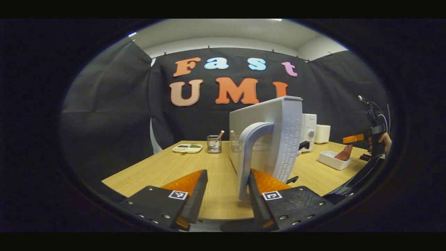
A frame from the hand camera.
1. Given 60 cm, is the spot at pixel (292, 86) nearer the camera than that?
No.
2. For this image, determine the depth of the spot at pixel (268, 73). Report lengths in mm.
914
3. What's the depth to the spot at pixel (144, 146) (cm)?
91.1
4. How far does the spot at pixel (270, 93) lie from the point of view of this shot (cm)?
92.7
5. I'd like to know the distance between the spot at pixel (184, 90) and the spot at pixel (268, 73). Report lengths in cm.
83.6
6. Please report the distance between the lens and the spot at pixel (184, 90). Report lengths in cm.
95.6
